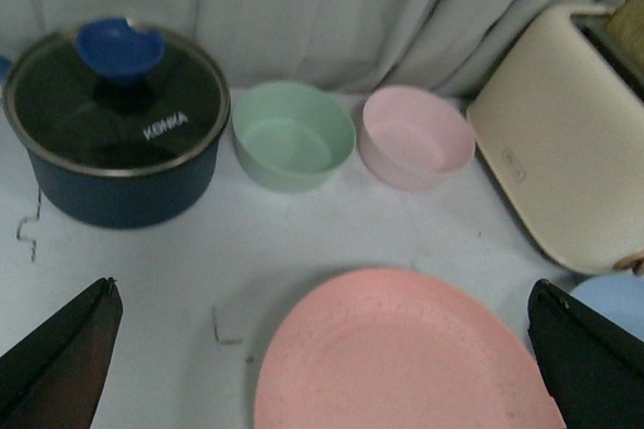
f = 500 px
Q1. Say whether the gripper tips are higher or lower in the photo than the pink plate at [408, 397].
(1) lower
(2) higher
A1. 2

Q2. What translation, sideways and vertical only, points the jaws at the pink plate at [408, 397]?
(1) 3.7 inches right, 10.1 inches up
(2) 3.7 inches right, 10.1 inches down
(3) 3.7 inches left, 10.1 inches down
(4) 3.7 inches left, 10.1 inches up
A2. 2

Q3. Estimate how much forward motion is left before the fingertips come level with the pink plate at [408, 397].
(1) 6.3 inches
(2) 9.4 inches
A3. 1

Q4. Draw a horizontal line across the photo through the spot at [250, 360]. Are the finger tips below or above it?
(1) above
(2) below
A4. 1

